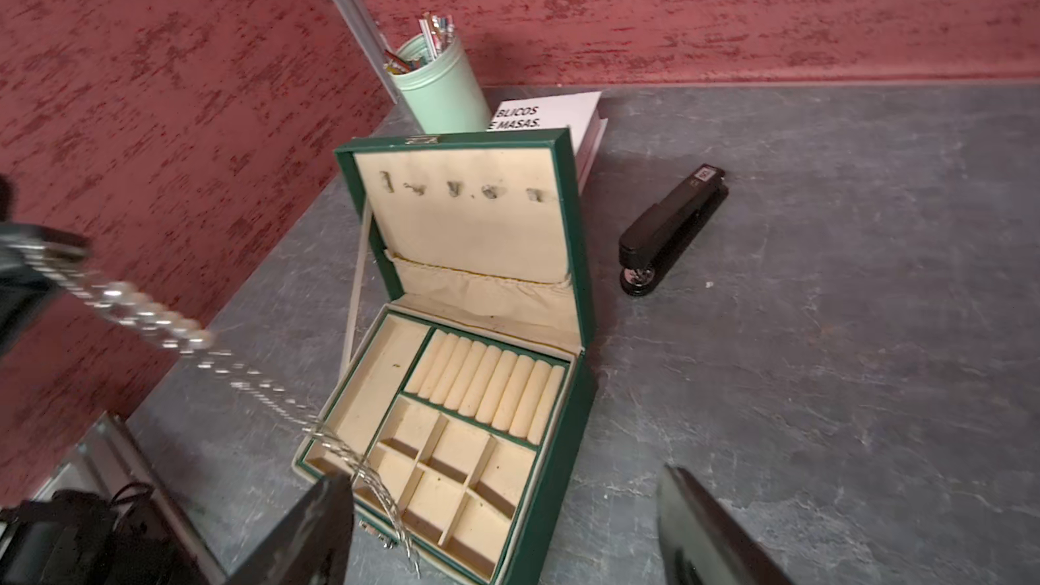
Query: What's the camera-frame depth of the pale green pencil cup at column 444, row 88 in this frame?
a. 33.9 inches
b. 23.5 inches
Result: b
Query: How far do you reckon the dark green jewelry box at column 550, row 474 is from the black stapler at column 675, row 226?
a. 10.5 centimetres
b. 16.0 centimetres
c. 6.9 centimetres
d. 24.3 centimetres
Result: d
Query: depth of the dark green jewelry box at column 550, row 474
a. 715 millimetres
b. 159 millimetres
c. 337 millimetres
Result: c
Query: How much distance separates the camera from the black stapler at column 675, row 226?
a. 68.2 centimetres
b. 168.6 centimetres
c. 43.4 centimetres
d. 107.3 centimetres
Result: c
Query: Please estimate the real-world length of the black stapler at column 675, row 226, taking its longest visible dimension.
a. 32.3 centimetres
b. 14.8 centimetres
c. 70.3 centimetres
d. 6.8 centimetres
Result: b
